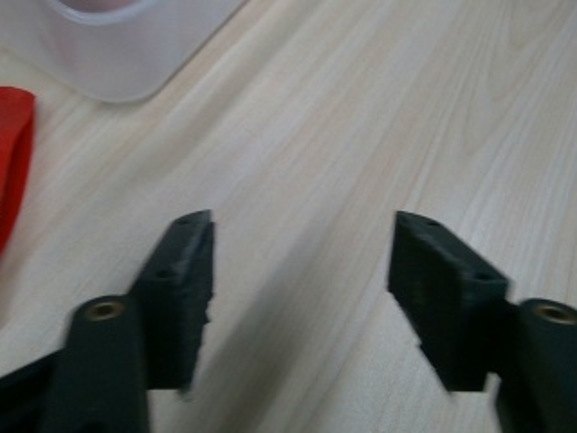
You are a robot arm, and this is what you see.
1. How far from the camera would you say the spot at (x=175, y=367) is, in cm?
7.1 cm.
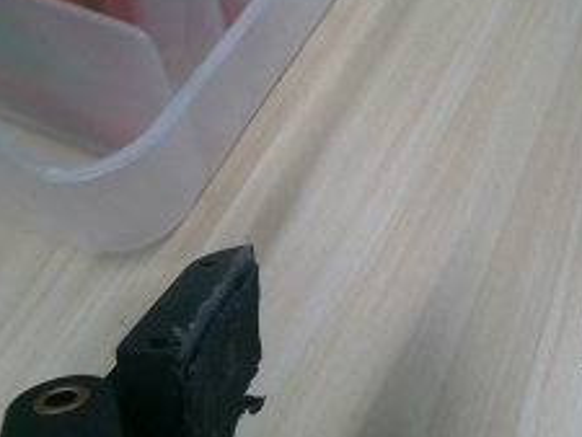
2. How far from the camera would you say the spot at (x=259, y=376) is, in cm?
15.6 cm.
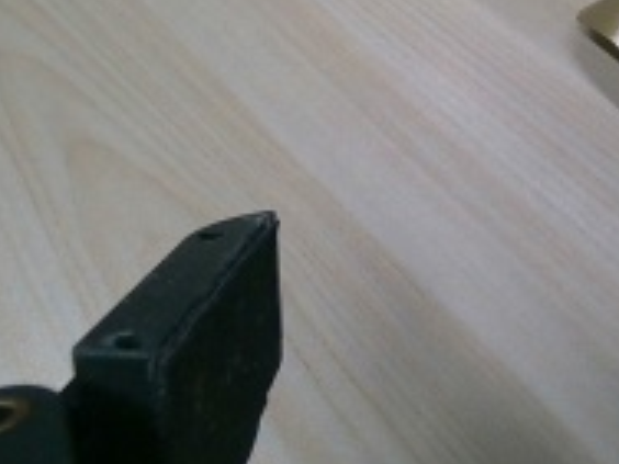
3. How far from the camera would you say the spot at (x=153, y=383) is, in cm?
6.8 cm.
